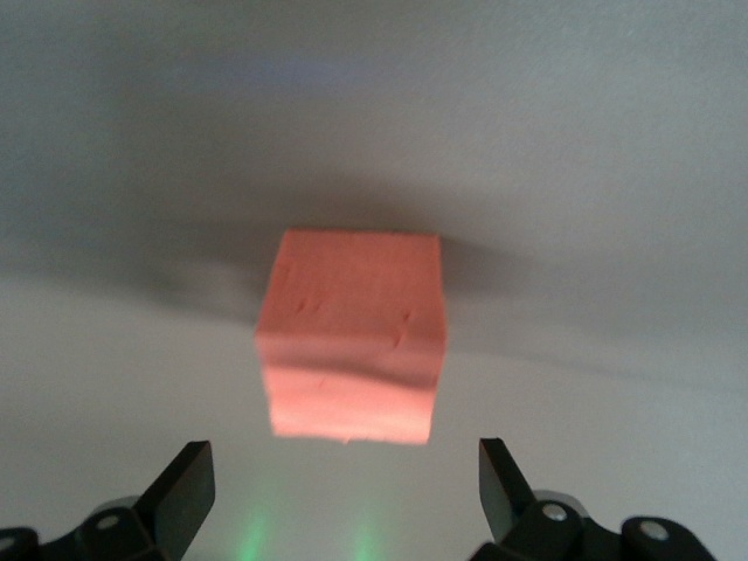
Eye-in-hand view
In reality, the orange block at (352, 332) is 6 centimetres wide.
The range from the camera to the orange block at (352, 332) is 15 centimetres.
